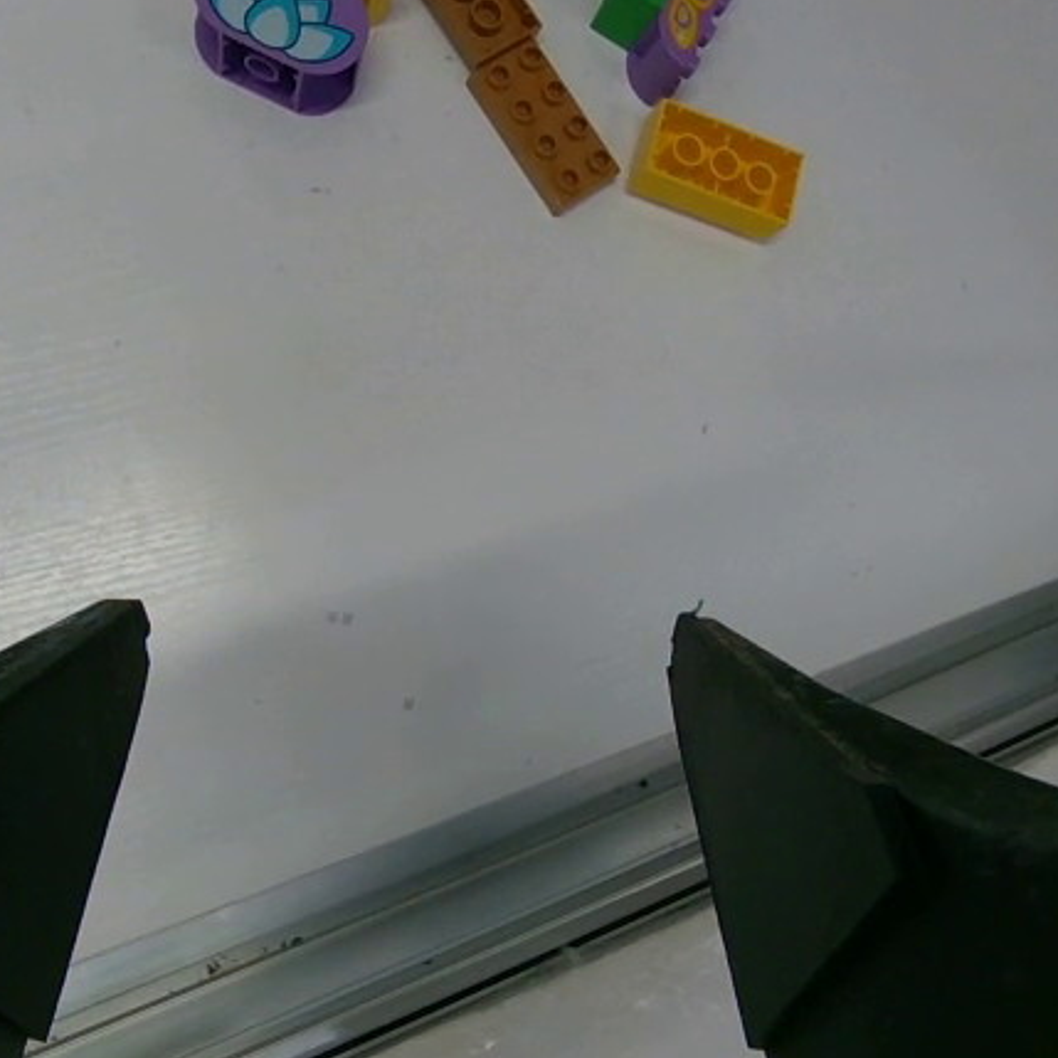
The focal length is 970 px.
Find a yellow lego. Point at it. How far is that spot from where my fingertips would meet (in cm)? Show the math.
Where the fingertips would meet: at (401, 630), depth ≈ 14.9 cm
Yellow lego: at (701, 166), depth ≈ 38.3 cm
Forward = object depth - fingertip depth = 38.3 - 14.9 = 23.4 cm
Right of the fingertips ≈ 10.9 cm
Down from the fingertips ≈ -15.8 cm
Distance = √(forward² + right² + down²) = √(23.4² + 10.9² + (-15.8)²) = 30.3 cm
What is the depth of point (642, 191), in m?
0.39
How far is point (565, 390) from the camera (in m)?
0.38
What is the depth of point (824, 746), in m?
0.09
